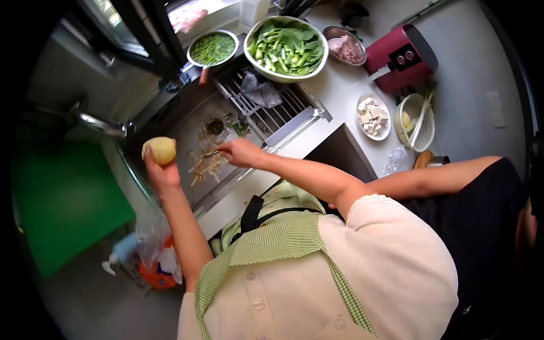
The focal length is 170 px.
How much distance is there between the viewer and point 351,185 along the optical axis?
0.288 metres

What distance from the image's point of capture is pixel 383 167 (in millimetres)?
635

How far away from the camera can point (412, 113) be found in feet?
1.953

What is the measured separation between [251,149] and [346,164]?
2.128 ft

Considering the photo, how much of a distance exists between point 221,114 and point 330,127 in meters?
0.455

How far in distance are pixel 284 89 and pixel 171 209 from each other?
0.549 m

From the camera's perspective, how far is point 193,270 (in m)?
0.288

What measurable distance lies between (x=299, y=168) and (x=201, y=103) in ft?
1.809

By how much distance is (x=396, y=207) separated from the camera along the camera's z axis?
18.7cm

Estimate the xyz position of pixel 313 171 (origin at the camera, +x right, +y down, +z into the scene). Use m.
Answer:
(0.070, -0.008, 0.340)

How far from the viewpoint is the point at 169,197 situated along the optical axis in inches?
12.22

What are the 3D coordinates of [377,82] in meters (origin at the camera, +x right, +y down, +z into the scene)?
(0.417, -0.390, 0.563)

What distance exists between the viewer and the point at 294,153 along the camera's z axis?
1.848ft

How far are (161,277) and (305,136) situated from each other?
2.358 feet

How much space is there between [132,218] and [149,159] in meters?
0.284

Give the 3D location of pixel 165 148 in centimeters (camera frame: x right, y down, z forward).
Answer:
(-24.8, -6.1, 32.4)

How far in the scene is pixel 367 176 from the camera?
0.719 m

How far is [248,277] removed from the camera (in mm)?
184

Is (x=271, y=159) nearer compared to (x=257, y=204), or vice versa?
(x=271, y=159)
